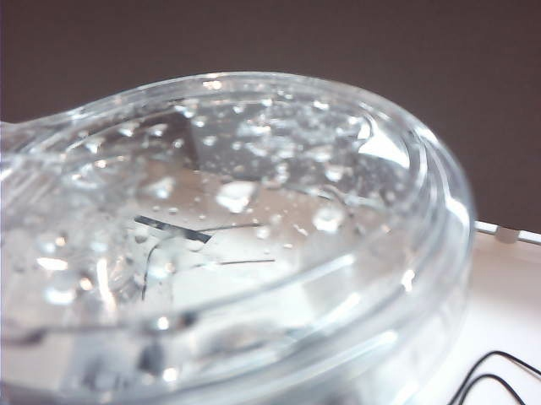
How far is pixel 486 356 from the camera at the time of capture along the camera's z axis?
326mm

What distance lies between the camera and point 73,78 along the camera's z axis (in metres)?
0.593

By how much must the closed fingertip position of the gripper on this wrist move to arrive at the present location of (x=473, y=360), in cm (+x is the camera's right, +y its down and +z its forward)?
(17.6, 9.8, 23.0)

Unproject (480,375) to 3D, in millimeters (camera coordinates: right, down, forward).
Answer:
(167, 142, 314)

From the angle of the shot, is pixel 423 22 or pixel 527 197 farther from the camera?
pixel 527 197

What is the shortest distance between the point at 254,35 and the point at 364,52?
0.120 m

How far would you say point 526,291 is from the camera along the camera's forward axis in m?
0.377

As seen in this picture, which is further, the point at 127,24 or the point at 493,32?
the point at 127,24

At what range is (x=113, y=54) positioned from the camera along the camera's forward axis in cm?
52.2

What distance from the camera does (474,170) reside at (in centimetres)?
38.8

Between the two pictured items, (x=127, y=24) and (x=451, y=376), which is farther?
(x=127, y=24)

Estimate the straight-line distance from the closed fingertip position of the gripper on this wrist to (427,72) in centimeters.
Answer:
33.2

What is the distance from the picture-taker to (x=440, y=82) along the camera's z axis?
350 millimetres

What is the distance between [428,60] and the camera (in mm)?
344

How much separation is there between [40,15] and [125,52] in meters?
0.149

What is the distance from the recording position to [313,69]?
40.1cm

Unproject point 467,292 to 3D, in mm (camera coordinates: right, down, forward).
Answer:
(189, 90, 380)

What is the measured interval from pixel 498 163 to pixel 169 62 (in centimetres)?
39.1

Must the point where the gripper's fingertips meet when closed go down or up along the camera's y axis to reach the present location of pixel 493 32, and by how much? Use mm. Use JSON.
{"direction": "up", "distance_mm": 173}

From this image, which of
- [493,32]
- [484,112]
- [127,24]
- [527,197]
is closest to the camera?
[493,32]

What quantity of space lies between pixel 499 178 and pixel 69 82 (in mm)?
608

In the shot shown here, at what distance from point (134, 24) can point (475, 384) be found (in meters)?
0.519

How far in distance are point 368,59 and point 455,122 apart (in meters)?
0.102

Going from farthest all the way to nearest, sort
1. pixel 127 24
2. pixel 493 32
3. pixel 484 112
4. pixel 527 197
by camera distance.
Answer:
pixel 127 24 → pixel 527 197 → pixel 484 112 → pixel 493 32

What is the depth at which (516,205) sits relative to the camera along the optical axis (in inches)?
15.38

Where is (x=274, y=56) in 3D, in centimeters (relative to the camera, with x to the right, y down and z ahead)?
(-0.1, -15.5, 41.3)

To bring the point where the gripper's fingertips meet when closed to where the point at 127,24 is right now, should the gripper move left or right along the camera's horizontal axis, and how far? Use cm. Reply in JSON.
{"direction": "left", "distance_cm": 17.4}
